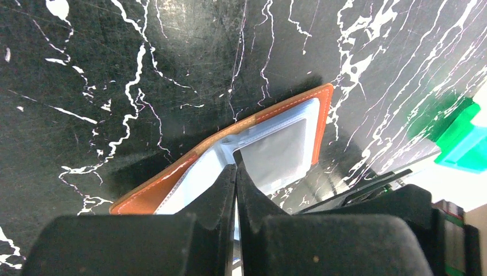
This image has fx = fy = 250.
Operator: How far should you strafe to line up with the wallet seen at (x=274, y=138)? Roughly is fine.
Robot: Right by 1 inch.
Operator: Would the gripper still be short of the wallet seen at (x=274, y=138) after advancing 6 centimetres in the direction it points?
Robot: No.
